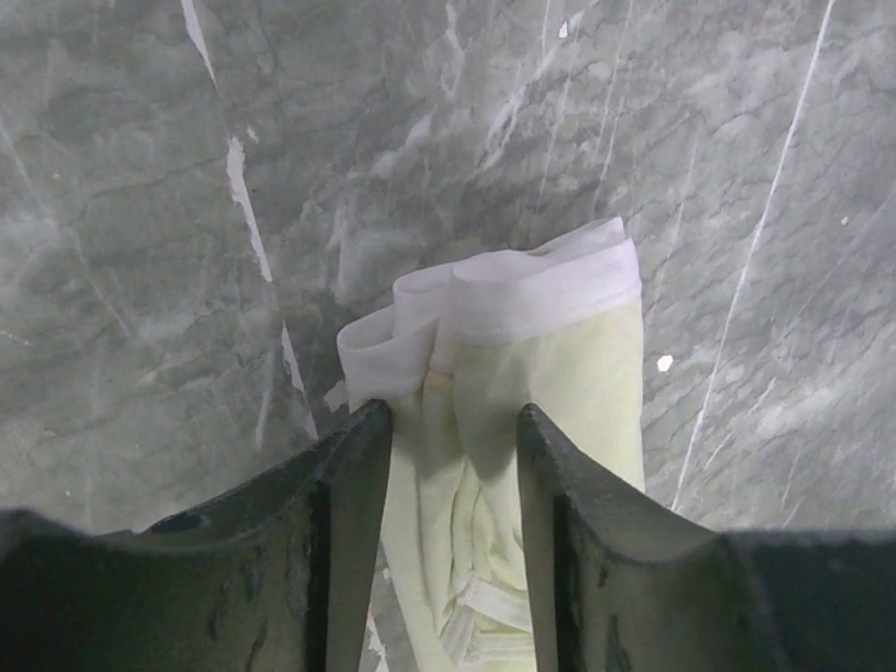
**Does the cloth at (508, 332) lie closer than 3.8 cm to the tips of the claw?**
Yes.

